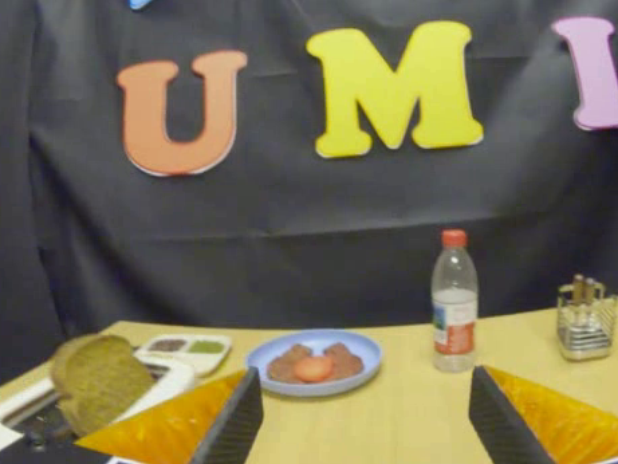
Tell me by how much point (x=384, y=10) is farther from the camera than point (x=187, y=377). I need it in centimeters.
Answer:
Relative to the camera, point (x=384, y=10) is deeper than point (x=187, y=377) by 50.1 centimeters.
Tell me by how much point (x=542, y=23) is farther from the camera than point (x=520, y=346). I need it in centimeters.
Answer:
Relative to the camera, point (x=542, y=23) is deeper than point (x=520, y=346) by 16.8 centimeters.
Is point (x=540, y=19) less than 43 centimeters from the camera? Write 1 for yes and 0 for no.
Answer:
0
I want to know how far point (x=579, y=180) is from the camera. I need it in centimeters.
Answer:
Point (x=579, y=180) is at a depth of 81.0 centimeters.
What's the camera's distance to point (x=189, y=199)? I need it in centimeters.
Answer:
The image puts point (x=189, y=199) at a depth of 92.5 centimeters.
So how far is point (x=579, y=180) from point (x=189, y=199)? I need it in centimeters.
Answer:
Point (x=189, y=199) lies at a distance from point (x=579, y=180) of about 86.4 centimeters.
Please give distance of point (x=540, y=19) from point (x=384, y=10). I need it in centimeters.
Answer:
The distance of point (x=540, y=19) from point (x=384, y=10) is about 37.2 centimeters.
